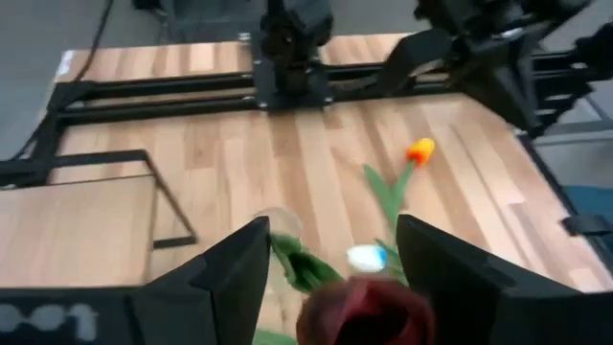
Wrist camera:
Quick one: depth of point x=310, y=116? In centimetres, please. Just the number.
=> 51.8
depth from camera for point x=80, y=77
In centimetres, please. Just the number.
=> 53.3
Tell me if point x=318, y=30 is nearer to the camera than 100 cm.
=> yes
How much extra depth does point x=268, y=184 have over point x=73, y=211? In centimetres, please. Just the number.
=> 19.4
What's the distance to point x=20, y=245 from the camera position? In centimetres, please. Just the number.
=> 23.1
